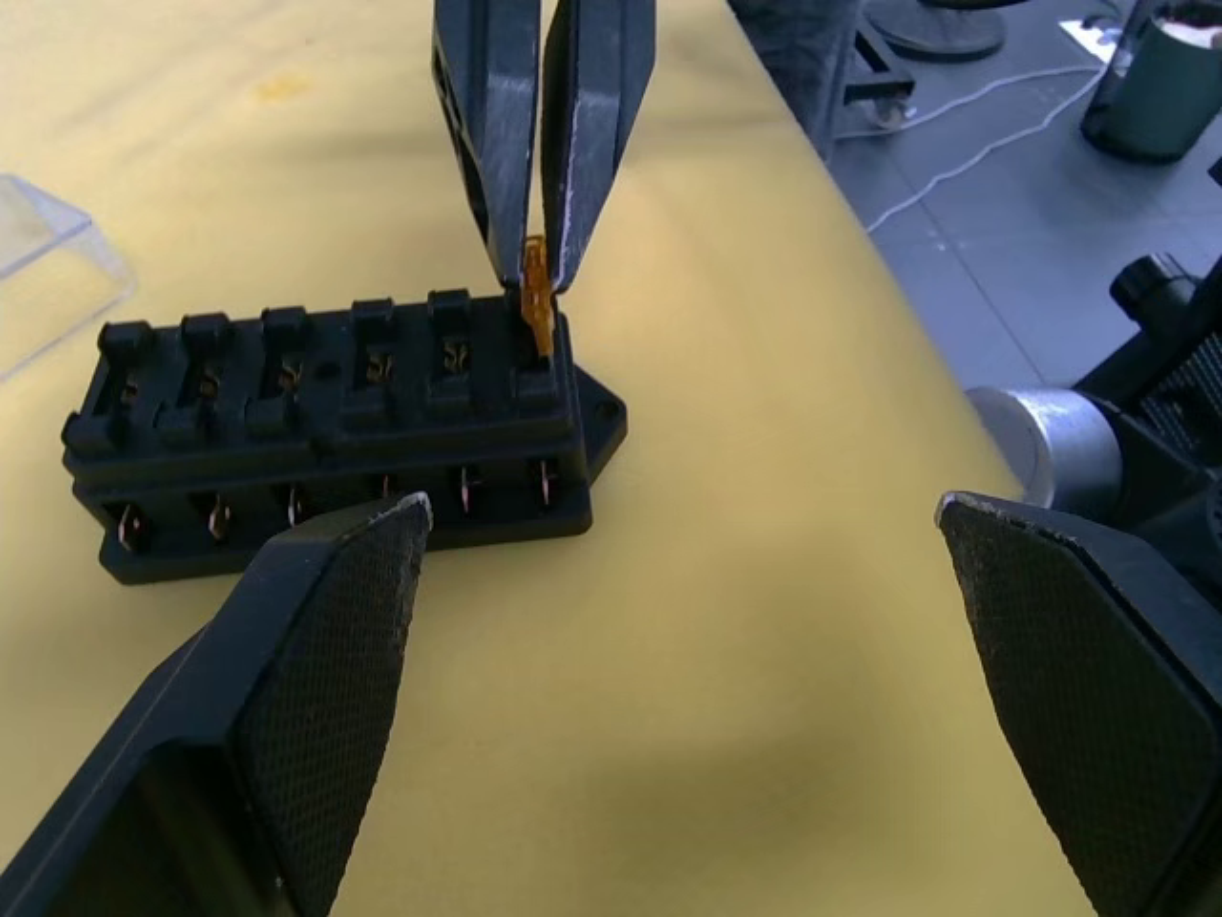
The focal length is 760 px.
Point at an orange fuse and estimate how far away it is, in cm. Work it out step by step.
Pixel: (533, 298)
Edge pixels: (537, 234), (537, 352)
Span in the image = 352 - 234 = 118 px
Actual span ~ 2.0 cm
Distance from the camera = focal length * actual span / span in the image = 760 * 2.0 / 118 = 12.9 cm
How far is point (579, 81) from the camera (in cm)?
12.6
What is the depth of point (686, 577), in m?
0.135
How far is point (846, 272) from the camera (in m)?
0.191
